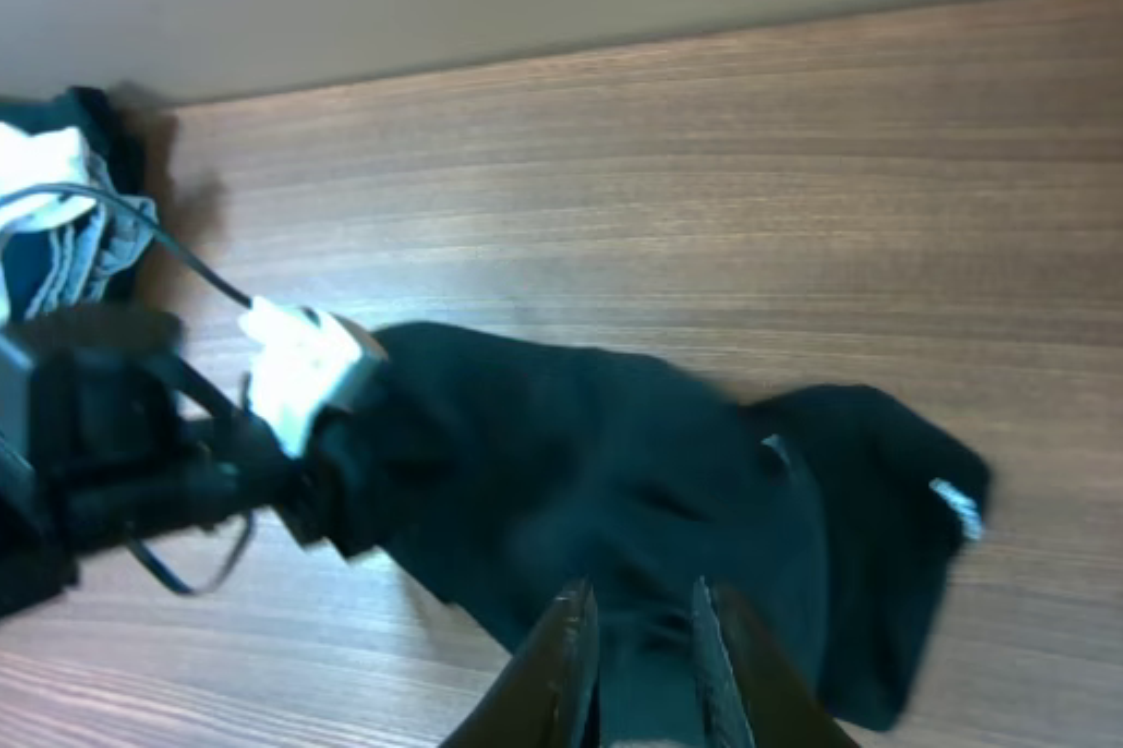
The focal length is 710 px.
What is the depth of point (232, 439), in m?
0.386
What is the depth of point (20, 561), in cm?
29.9
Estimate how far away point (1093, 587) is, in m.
0.375
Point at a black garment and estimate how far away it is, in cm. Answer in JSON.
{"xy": [563, 465], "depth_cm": 45.8}
